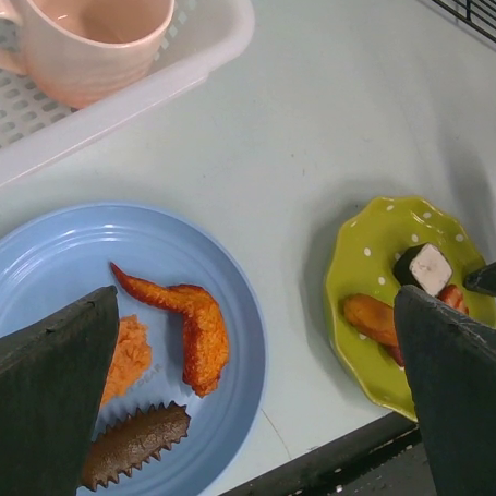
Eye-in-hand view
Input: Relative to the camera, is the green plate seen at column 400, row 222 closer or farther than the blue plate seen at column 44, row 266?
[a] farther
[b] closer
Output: [a] farther
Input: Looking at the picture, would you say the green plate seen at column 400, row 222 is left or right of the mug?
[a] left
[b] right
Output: [b] right
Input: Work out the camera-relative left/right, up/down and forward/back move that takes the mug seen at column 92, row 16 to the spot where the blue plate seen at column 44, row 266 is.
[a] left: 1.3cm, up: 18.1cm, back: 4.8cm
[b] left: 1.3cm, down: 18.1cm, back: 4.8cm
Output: [b] left: 1.3cm, down: 18.1cm, back: 4.8cm
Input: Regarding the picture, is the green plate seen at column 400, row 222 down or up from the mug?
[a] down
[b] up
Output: [a] down
